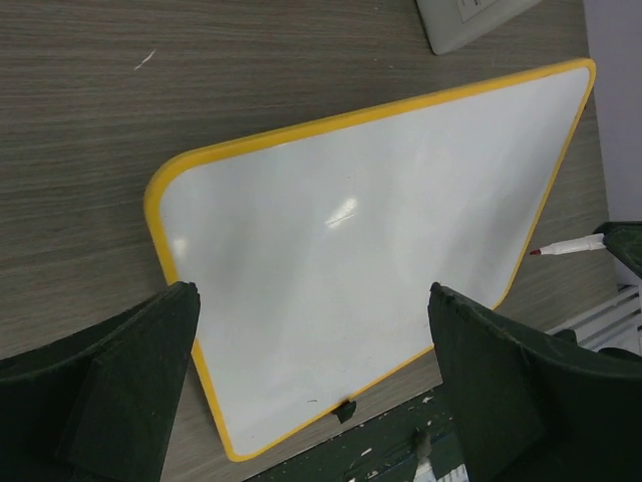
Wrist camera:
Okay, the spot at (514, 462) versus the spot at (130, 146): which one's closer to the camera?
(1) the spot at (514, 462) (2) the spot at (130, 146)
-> 1
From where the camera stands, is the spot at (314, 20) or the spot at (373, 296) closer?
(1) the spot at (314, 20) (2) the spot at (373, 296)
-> 2
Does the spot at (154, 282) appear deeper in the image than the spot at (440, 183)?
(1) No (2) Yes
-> 2
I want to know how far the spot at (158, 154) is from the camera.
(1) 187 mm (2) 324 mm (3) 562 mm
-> 2
